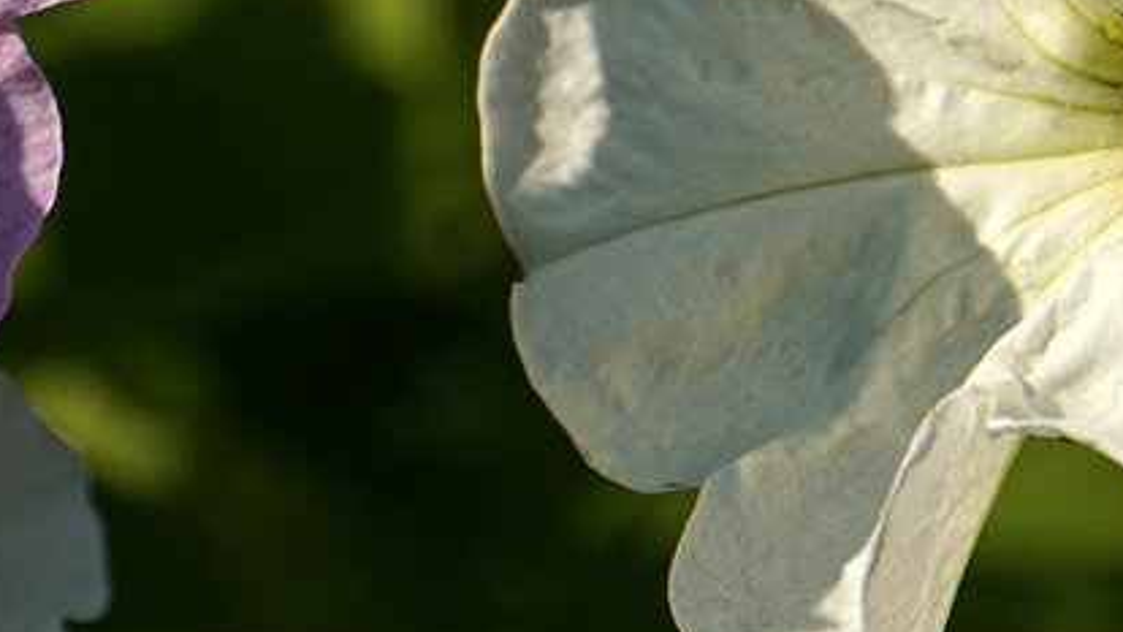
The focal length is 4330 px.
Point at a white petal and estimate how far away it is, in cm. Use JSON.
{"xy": [774, 74], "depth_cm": 24.2}
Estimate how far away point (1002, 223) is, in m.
0.236
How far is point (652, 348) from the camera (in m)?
0.239
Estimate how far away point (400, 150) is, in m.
0.344
